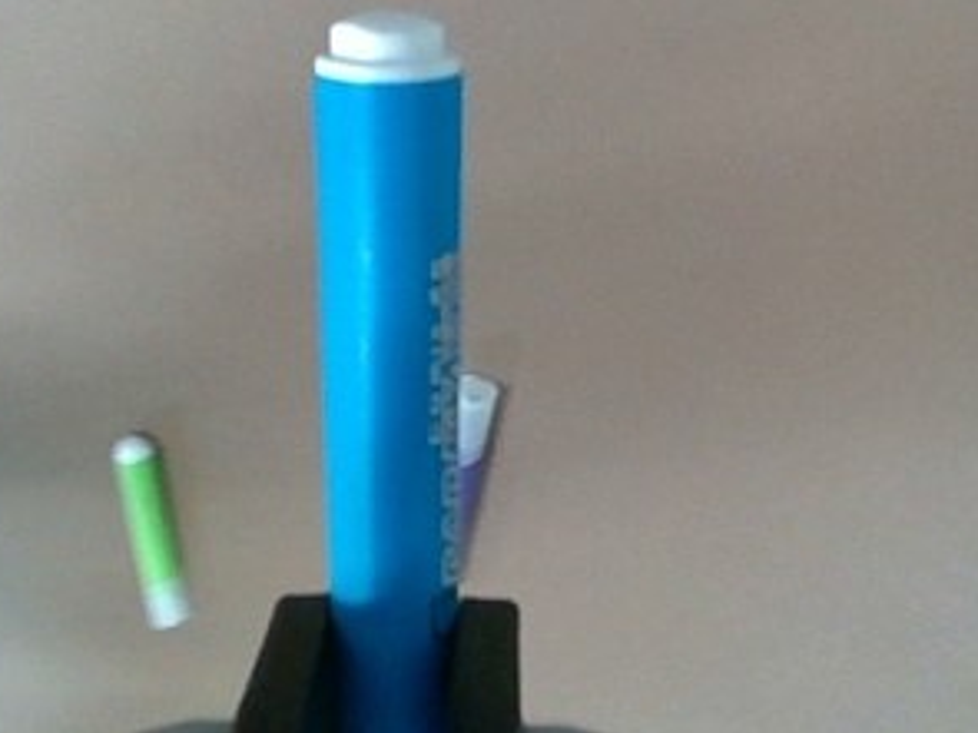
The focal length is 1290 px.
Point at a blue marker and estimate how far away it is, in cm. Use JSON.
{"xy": [389, 81], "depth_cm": 13.1}
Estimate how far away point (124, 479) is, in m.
0.601
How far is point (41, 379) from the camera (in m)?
0.604
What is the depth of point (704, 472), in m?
0.456
